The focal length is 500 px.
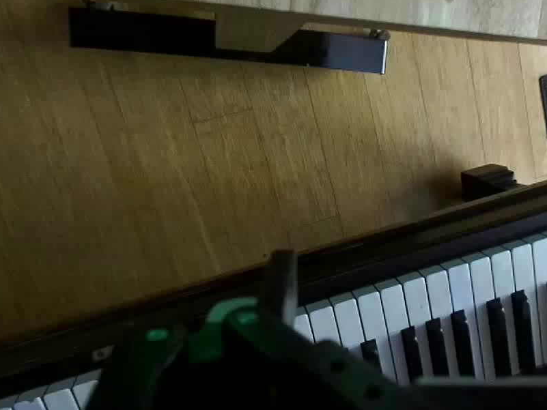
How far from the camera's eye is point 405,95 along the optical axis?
3.975 feet

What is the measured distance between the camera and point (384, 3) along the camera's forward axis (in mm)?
418

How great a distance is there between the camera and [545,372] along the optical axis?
0.502 metres

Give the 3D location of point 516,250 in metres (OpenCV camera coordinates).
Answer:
(0.244, 0.046, 0.478)

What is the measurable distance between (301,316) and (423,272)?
12.7 centimetres

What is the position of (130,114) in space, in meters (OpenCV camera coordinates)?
(-0.311, -0.199, 1.160)

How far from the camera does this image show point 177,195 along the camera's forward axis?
1200mm

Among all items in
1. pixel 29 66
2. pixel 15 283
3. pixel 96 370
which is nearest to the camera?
pixel 96 370

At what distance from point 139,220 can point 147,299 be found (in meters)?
0.694

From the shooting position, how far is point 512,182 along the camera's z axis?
3.654 feet

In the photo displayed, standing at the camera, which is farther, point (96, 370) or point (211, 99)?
point (211, 99)

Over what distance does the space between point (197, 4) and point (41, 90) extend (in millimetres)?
839

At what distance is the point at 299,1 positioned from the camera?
0.413 m

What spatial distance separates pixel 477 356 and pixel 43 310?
103.5 centimetres

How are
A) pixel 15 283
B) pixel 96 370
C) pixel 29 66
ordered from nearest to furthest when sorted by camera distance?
pixel 96 370, pixel 29 66, pixel 15 283

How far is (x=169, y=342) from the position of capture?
108mm

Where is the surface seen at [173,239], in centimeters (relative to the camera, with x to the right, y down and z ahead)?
(-23.2, 8.3, 121.8)

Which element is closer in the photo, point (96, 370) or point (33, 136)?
point (96, 370)

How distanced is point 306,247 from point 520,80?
699mm

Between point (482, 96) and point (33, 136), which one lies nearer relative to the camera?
point (33, 136)

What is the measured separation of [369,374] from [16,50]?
121.5cm

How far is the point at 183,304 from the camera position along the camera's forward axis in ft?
1.647

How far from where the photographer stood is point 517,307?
0.486m
